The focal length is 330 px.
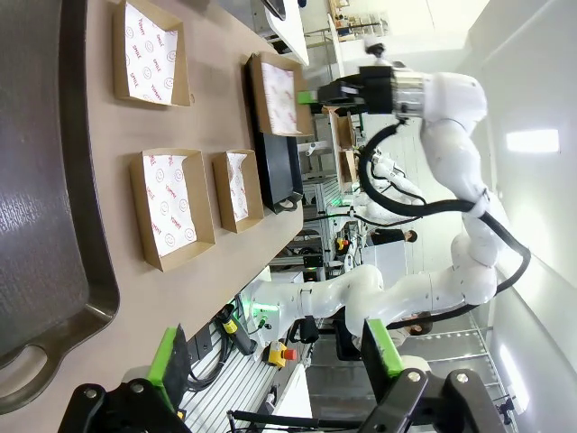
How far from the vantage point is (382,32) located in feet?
12.678

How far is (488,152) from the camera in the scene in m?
3.519

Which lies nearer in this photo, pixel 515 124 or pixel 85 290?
pixel 85 290

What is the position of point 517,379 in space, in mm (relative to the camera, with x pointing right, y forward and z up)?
(2788, 2859, -1858)

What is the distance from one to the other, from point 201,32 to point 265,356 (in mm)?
972

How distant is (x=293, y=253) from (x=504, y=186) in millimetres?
2612

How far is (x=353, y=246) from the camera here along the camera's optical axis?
9.662 feet

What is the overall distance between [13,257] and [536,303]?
12.128 feet

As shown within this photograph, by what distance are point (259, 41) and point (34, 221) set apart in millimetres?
816

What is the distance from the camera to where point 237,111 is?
681 millimetres

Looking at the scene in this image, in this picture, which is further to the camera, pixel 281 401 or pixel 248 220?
pixel 281 401

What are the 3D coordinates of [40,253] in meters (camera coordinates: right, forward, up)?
(-0.215, 0.233, -0.027)

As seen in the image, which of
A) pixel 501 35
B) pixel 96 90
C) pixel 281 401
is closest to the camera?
pixel 96 90

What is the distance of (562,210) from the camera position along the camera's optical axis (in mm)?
2009

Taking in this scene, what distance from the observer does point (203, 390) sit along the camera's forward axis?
690 millimetres

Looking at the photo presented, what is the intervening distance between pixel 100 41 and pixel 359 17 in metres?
4.743

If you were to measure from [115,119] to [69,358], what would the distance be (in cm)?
27.0

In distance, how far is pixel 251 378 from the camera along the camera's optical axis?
938 millimetres

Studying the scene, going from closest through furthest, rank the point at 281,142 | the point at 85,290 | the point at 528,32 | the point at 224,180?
the point at 85,290
the point at 224,180
the point at 281,142
the point at 528,32

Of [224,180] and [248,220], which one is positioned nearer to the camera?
[224,180]

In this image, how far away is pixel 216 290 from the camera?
0.537m

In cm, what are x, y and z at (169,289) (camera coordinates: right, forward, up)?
(-15.3, 41.6, -8.9)

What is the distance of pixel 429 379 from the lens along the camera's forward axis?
88mm
